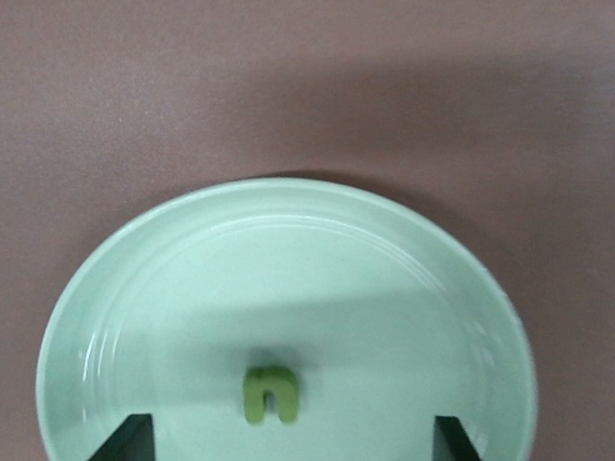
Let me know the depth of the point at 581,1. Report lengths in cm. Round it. about 18 centimetres
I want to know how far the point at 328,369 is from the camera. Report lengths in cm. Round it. about 21 centimetres
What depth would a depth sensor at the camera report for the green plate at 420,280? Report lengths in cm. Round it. about 20 centimetres
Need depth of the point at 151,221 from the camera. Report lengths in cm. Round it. about 18 centimetres
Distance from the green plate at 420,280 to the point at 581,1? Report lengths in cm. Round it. about 12 centimetres
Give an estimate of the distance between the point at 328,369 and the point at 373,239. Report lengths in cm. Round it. about 6 centimetres
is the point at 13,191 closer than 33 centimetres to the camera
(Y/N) Y
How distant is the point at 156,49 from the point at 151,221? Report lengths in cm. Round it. about 7 centimetres
